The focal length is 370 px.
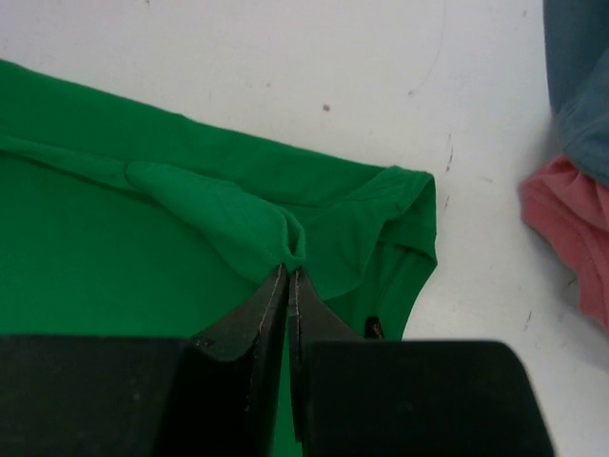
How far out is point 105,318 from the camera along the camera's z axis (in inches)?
11.18

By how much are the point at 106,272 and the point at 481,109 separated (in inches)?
13.20

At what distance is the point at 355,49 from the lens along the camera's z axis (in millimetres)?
330

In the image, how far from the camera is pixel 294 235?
0.186m

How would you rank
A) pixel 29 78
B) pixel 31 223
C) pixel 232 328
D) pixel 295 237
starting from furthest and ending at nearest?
pixel 29 78 → pixel 31 223 → pixel 295 237 → pixel 232 328

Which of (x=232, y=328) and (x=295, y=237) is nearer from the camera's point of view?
(x=232, y=328)

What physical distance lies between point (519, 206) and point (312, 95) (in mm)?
192

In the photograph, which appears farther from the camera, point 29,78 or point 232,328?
point 29,78

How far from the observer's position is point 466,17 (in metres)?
0.333

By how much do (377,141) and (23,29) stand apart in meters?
0.354

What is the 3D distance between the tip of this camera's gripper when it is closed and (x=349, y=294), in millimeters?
136

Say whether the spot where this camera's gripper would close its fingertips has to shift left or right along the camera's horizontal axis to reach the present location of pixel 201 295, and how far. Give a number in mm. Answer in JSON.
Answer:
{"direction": "left", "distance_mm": 73}

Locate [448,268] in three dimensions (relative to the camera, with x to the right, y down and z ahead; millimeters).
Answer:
(110, 26, 283)

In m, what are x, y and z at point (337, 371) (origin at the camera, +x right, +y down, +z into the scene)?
(0.003, 0.012, 0.033)

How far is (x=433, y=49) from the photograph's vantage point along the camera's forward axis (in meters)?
0.327

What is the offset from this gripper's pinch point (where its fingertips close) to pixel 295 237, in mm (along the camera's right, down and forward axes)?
(2, -15, 36)

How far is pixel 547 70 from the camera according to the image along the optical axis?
0.316m

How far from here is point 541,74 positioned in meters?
0.316

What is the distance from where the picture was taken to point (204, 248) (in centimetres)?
29.2

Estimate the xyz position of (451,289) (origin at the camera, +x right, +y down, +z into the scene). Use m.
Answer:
(0.110, 0.042, 0.279)

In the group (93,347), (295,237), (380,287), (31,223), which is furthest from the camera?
(31,223)

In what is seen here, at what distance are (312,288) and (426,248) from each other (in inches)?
6.92

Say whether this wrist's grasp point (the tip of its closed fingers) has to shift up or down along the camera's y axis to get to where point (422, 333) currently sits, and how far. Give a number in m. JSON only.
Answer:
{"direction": "down", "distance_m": 0.057}

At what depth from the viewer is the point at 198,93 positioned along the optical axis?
0.328 m

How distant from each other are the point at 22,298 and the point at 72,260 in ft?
0.157

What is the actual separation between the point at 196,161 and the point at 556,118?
0.973 feet

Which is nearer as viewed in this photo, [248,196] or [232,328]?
[232,328]
